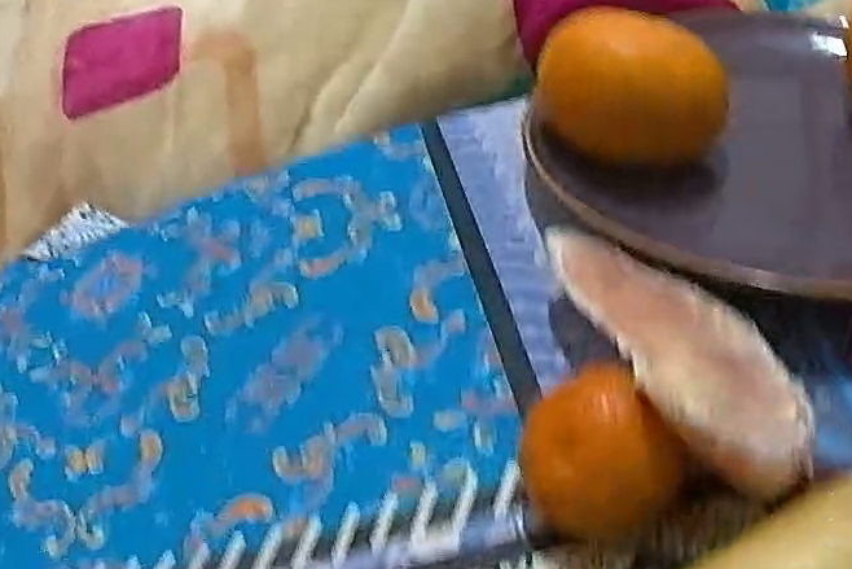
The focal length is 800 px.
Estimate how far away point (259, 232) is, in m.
0.26
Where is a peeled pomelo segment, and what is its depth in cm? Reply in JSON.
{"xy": [699, 358], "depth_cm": 17.1}
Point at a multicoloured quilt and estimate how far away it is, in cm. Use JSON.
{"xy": [153, 36], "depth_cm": 44.5}
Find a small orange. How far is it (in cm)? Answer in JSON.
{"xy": [598, 458], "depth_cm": 16.0}
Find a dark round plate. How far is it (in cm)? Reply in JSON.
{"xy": [807, 200], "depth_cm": 24.8}
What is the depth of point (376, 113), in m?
0.43
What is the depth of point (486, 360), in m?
0.22
